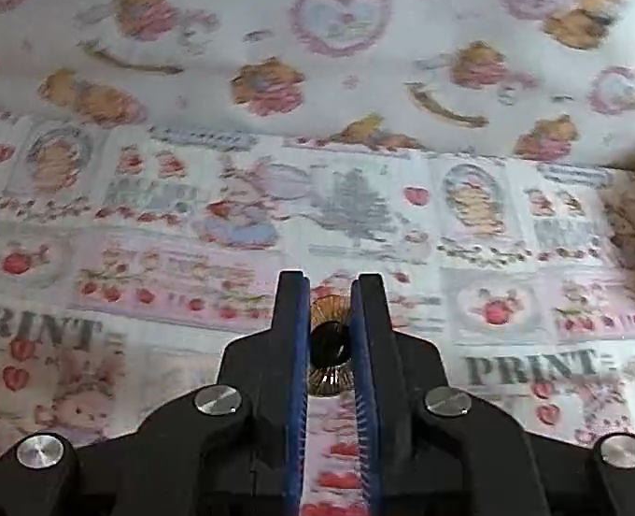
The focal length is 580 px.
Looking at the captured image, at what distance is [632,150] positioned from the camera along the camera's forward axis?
0.846ft

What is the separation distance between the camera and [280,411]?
0.09 metres

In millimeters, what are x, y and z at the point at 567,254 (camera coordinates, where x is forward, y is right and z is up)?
(228, 105, -2)

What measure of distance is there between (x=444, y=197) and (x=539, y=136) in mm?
58

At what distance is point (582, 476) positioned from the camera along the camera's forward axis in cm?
7.4

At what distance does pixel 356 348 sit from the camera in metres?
0.11

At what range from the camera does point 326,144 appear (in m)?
0.24

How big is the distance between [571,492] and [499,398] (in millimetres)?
122

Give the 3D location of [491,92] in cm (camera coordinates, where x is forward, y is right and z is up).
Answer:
(22.7, 7.4, 6.8)

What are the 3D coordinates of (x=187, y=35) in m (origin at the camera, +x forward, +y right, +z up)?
(0.198, -0.049, 0.081)

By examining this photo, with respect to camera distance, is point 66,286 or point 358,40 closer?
point 66,286

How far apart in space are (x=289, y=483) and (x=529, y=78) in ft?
0.66

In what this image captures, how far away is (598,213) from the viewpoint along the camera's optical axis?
24.6 centimetres

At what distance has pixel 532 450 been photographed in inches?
3.08

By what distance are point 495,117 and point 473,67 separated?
0.03 meters

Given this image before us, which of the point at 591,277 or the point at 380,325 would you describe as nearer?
the point at 380,325

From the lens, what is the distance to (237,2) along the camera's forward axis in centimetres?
18.8

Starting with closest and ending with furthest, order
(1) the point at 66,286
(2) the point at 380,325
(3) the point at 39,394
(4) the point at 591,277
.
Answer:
(2) the point at 380,325, (3) the point at 39,394, (1) the point at 66,286, (4) the point at 591,277

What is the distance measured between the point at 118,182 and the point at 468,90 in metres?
0.15

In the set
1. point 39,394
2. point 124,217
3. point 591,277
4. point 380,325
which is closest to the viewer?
point 380,325

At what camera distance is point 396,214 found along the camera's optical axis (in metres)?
0.23

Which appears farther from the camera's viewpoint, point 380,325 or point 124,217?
point 124,217

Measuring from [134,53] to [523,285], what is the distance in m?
0.18
